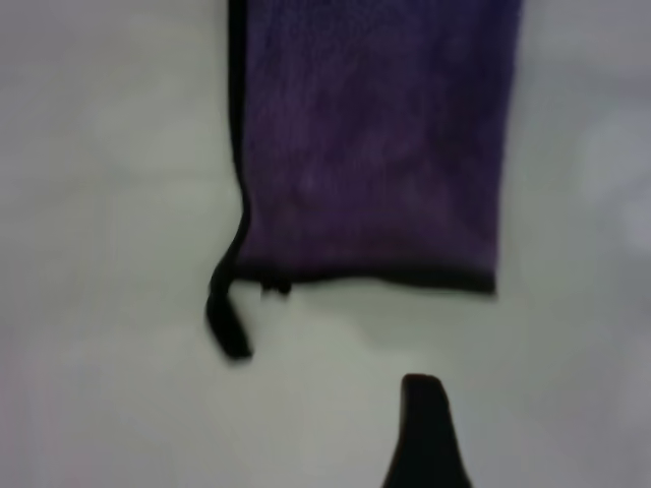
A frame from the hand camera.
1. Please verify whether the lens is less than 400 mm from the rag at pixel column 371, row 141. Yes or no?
yes
